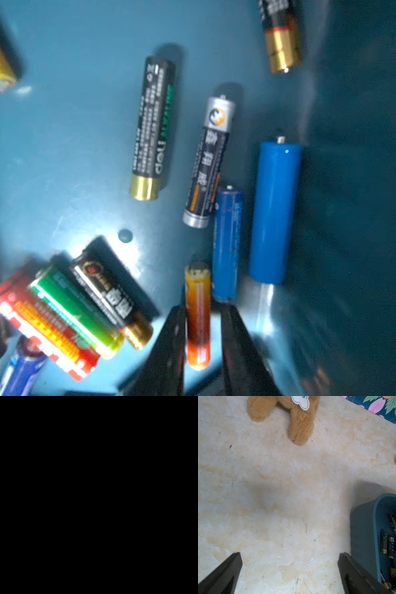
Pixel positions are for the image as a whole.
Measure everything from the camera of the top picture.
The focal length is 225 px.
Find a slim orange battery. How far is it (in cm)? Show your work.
Position in the image: (198, 338)
Edges: (198, 260), (198, 371)
Size in pixels = 371 - 260 = 111 px
True size ≈ 4.4 cm
Distance = focal length * true size / size in pixels = 225 * 4.4 / 111 = 8.9 cm
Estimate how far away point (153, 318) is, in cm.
9.9
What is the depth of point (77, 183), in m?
0.08
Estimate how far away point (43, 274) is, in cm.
8.4
